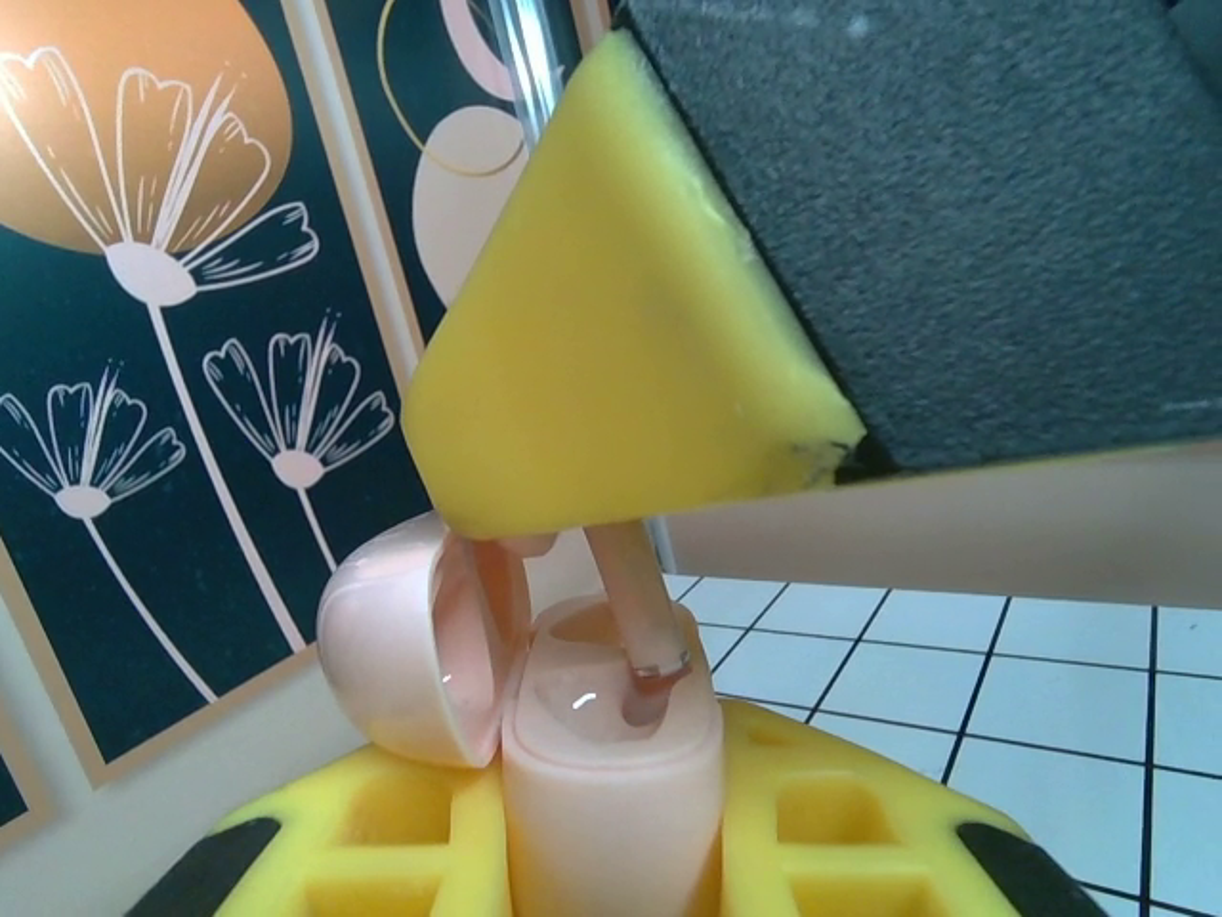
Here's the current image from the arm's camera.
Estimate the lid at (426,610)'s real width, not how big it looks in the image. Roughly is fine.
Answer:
About 2 cm.
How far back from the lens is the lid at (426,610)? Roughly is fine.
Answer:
About 6 cm.
